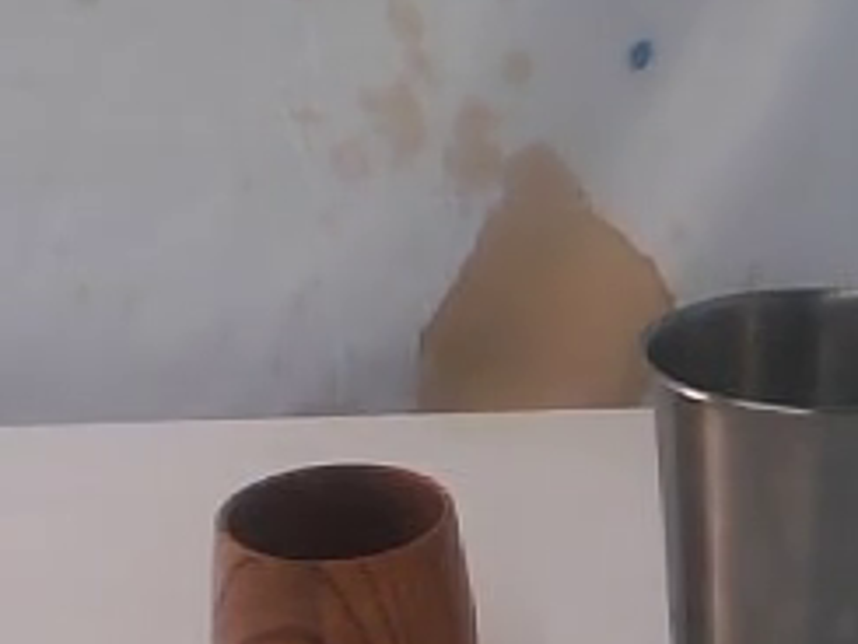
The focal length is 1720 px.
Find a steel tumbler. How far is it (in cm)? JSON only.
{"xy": [828, 558], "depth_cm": 39.7}
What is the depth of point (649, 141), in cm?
69.7
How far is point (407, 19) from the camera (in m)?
0.683
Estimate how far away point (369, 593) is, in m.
0.426
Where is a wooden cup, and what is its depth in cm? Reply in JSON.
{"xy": [341, 628], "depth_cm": 42.9}
